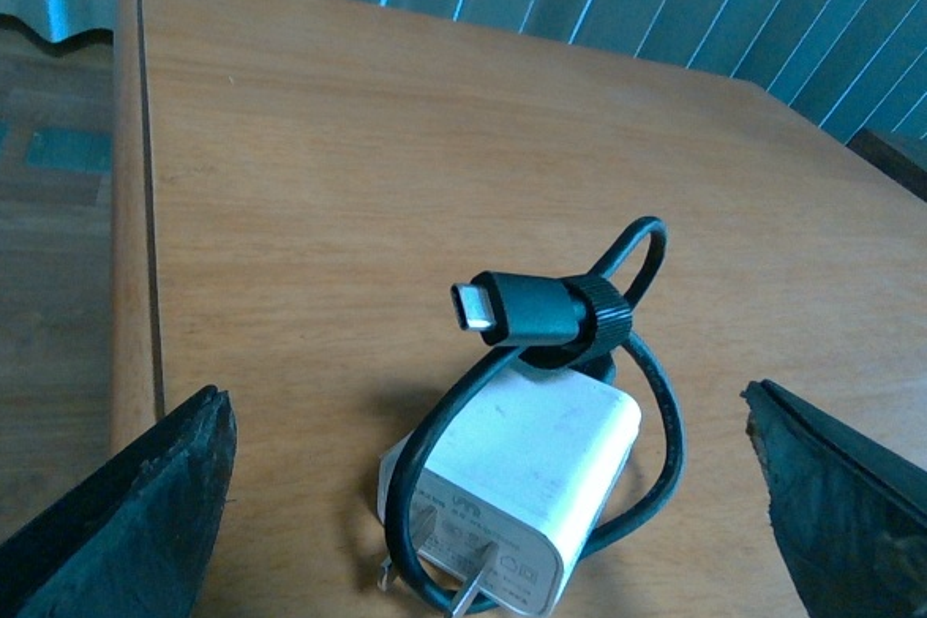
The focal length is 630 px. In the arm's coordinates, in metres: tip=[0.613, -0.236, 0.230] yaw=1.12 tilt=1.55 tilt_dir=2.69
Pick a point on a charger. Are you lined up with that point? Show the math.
Charger: pixel (515, 490)
Where the gripper would land if lowered straight down: (410, 563)
Gap right in the picture ≈ 0.016 m
Gap up in the picture ≈ 0.004 m
Picture right, in the arm's axes = (cos(yaw), sin(yaw)) = (cos(1.12), sin(1.12)) = (0.436, 0.900)
Picture up, in the arm's axes = (-sin(yaw), cos(yaw)) = (-0.900, 0.436)
Move = gap right · picture right + gap up · picture up = 0.016 · (0.436, 0.900) + 0.004 · (-0.900, 0.436) = (0.003, 0.016) m
Goal = tip + move = (0.613, -0.236) + (0.003, 0.016) = (0.616, -0.220) m
Length of the move = √(0.003² + 0.016²) = 0.016 m
Lined up (within 0.02 m)? 0.016 < 0.02, so yes
